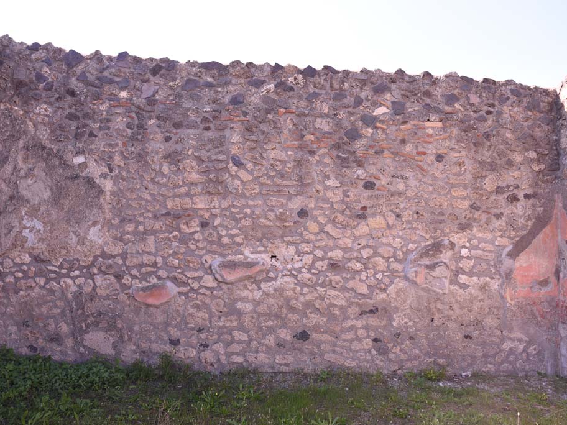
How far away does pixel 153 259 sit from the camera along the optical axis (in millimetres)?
4272

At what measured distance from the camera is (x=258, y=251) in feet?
14.2

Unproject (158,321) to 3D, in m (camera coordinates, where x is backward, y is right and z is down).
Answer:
(-4.25, -1.12, 0.98)

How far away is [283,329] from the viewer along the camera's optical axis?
4.30 metres

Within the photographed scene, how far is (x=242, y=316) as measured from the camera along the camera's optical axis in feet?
14.1

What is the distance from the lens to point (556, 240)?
450 cm

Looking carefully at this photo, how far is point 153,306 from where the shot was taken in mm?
4244

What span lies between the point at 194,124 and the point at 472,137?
2.61m

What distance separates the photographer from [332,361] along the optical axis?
4.29m

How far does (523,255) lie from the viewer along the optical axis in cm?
446

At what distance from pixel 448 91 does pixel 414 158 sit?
743 mm

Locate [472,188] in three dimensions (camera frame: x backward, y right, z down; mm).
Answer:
(-4482, 1766, -224)

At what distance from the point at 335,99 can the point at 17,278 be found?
3.32m

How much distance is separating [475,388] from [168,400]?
8.41 ft

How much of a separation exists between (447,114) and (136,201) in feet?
9.85

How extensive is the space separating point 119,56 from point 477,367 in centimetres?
438

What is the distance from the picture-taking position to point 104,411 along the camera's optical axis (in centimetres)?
343

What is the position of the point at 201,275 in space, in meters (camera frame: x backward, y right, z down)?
(-4.28, -0.74, 0.57)
